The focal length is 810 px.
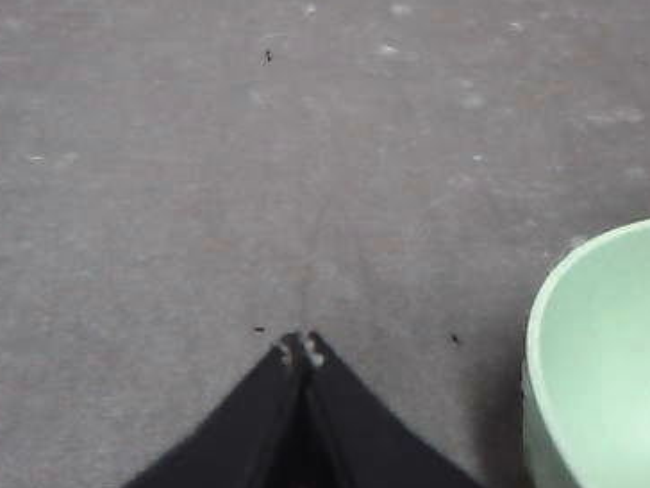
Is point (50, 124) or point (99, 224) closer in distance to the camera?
point (99, 224)

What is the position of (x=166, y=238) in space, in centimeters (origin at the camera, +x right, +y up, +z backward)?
(-6.9, 0.2, -35.2)

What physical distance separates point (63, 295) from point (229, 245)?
0.07 metres

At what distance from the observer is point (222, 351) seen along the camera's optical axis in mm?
300

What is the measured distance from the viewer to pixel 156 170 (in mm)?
395

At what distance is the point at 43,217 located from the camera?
0.36m

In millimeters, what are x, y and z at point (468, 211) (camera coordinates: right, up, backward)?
(67, 15, -377)

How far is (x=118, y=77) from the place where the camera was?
47.3cm

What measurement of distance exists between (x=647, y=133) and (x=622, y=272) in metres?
0.23

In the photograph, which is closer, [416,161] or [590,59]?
[416,161]

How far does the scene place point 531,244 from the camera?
360 mm

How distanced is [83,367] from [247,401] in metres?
0.20

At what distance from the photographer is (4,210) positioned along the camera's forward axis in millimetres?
364

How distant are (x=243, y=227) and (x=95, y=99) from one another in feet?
0.49

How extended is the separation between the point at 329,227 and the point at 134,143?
0.12 meters

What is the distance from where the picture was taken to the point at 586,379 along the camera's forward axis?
0.24 metres

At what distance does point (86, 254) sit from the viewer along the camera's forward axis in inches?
13.40

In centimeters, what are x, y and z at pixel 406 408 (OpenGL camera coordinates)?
(2.8, -5.6, -28.2)

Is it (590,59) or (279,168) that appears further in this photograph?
(590,59)

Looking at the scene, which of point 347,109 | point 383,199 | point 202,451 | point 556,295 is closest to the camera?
point 202,451

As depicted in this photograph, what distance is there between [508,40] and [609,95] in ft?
0.29

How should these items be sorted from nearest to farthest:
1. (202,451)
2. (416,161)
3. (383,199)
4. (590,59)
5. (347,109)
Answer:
(202,451) < (383,199) < (416,161) < (347,109) < (590,59)

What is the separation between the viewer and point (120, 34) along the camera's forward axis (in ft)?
1.72
